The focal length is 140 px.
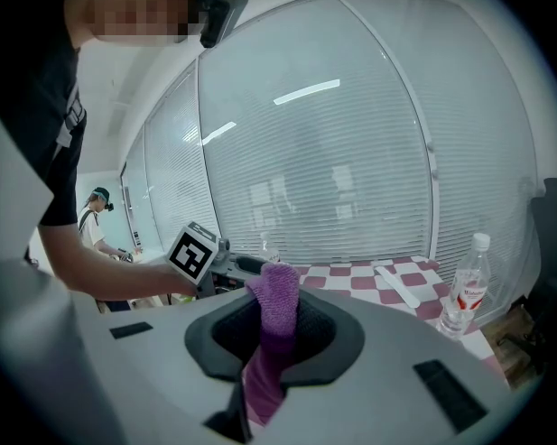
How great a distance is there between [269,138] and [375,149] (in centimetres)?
46.2

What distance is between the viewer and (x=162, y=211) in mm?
1110

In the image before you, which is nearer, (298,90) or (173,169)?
(298,90)

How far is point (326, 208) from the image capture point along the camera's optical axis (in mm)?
566

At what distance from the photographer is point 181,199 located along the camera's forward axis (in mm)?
924

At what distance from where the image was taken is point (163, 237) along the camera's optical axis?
1212 mm

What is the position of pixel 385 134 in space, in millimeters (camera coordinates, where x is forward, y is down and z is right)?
(393, -339, 418)

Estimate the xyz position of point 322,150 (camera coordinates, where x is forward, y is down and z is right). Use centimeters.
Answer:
(50.8, -29.9, 18.4)

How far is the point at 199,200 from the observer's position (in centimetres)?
84.1

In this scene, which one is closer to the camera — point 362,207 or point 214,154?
point 362,207

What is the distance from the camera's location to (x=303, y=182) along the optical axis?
57.5 cm

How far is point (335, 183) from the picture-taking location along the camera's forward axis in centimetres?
52.6

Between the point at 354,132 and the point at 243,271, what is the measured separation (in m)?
0.61

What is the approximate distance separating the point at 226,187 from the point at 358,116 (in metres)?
0.74

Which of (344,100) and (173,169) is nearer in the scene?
(344,100)

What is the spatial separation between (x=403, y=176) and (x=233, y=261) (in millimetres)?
648

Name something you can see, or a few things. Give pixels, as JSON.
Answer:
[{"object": "cloth", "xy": [278, 304]}]

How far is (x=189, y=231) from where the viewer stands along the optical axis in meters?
0.18
